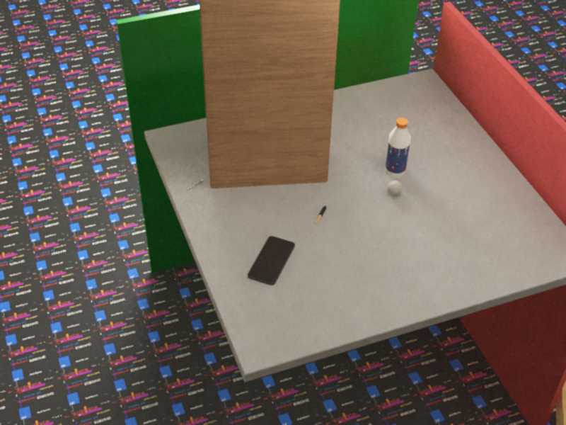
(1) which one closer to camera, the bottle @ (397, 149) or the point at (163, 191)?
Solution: the bottle @ (397, 149)
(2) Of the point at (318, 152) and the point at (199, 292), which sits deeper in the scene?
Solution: the point at (199, 292)
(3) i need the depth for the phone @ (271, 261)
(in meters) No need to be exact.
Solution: 2.1m
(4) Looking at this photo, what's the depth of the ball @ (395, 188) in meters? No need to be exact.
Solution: 2.3m
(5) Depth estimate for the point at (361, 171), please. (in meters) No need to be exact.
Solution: 2.4m
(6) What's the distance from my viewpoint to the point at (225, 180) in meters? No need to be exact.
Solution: 2.3m
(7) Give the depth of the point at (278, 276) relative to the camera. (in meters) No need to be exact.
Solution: 2.1m
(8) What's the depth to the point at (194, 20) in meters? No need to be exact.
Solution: 2.5m
